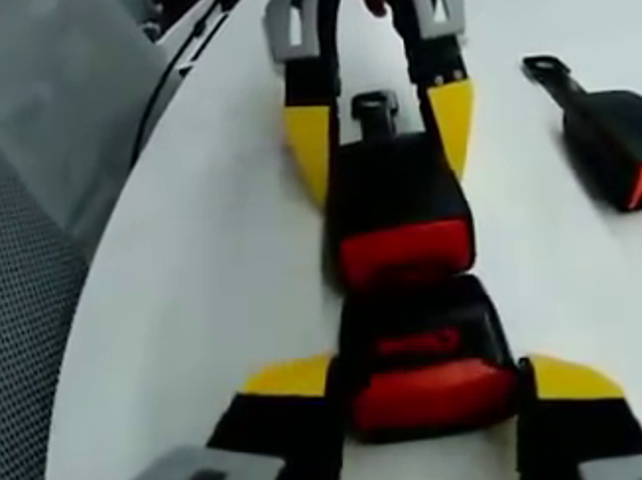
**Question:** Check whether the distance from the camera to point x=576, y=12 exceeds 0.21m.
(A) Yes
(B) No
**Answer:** (A) Yes

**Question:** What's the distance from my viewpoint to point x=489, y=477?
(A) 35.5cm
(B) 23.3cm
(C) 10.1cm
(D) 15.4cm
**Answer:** (C) 10.1cm

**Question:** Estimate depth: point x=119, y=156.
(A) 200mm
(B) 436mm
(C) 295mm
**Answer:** (C) 295mm

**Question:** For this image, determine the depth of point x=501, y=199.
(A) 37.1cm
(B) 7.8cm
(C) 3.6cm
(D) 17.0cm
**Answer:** (D) 17.0cm

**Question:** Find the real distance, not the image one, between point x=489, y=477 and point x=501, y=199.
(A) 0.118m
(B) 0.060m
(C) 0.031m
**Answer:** (A) 0.118m

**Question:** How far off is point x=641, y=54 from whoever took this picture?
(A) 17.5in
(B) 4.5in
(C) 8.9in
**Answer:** (C) 8.9in

